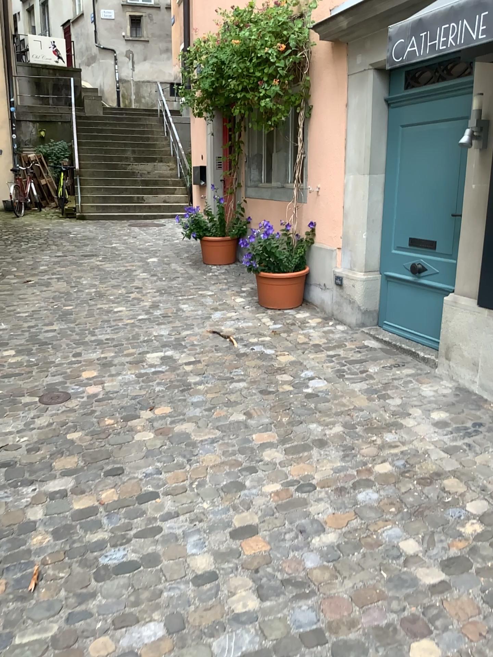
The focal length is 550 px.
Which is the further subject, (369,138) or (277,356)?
(369,138)

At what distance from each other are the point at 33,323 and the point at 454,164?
357cm

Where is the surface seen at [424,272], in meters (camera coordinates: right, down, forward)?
(1.33, -0.37, 4.08)

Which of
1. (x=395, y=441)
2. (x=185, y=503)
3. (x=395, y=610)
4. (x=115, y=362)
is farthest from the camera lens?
(x=115, y=362)

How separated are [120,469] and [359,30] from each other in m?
3.63

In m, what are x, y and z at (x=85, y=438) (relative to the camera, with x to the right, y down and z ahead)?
(-0.87, 0.64, 2.97)

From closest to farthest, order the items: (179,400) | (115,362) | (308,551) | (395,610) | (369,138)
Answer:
1. (395,610)
2. (308,551)
3. (179,400)
4. (115,362)
5. (369,138)

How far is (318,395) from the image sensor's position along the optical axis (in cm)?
345

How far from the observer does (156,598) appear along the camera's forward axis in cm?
195

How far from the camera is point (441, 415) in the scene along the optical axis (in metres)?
3.18

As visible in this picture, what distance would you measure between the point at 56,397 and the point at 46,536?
1.29 m

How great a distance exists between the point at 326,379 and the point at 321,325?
1108 millimetres

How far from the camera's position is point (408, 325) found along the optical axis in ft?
14.0

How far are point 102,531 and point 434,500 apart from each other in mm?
1446

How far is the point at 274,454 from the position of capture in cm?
283

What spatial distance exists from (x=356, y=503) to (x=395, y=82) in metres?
3.16

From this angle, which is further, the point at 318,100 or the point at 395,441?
the point at 318,100

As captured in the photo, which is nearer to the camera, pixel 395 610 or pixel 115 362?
pixel 395 610

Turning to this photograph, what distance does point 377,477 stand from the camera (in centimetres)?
262

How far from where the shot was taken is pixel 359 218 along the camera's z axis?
4582 mm

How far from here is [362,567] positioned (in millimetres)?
2072

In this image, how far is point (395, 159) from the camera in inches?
167

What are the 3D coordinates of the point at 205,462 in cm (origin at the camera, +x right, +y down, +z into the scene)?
(-20, 71, 277)
